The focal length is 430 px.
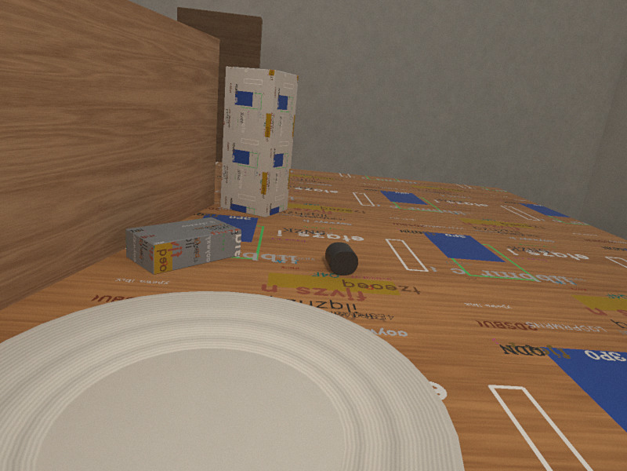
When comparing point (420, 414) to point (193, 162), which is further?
point (193, 162)

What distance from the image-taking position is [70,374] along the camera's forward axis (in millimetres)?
233

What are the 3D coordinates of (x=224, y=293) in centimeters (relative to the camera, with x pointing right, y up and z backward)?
(-6.6, -4.3, -32.0)

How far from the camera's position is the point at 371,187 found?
3.136 feet

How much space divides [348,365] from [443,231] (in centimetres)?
42.5

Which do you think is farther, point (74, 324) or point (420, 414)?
point (74, 324)

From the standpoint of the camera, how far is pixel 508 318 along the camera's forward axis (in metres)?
0.376

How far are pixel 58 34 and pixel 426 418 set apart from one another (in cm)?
35.9

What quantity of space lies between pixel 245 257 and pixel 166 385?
22.3 centimetres

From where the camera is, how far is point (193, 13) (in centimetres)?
224.4

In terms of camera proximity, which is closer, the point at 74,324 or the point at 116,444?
the point at 116,444

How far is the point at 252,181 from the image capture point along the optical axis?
611mm

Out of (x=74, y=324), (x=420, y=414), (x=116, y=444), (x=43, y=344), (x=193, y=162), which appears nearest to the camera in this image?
(x=116, y=444)

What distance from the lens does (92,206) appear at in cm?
38.5

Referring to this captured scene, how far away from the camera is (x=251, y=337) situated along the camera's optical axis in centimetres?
28.8

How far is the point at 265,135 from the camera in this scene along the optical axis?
0.587 m

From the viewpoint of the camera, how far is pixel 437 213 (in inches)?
30.11

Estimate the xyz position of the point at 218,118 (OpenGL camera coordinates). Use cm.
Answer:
(-53.3, 65.6, -240.3)

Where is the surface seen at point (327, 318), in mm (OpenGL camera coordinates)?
(10, -58, -301)

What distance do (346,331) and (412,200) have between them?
0.608 metres

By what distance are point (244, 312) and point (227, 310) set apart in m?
0.012

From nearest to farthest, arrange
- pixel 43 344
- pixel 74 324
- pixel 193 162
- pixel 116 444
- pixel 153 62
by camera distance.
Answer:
1. pixel 116 444
2. pixel 43 344
3. pixel 74 324
4. pixel 153 62
5. pixel 193 162

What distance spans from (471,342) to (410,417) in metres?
0.133
